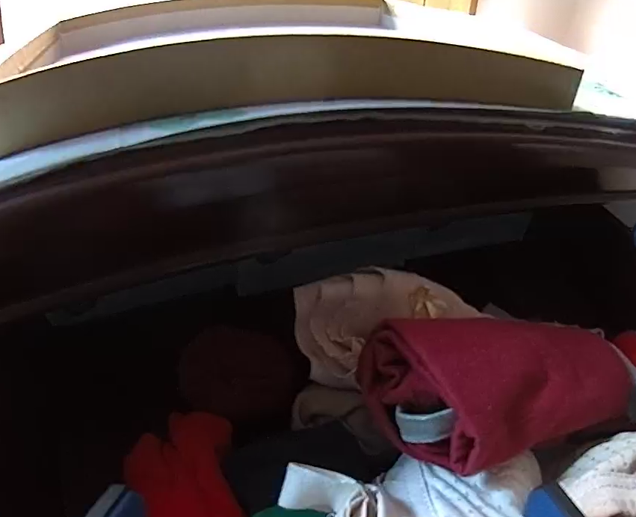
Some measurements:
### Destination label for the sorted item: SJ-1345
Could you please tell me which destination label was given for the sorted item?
SJ-1345

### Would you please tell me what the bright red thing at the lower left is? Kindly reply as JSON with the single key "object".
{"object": "bright red crumpled fabric item"}

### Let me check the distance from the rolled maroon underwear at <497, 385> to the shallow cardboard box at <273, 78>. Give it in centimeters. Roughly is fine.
13

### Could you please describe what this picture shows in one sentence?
An open, dark wooden drawer holds a jumble of rolled and folded fabric items in several colours, with a shallow open box resting on the surface above it.

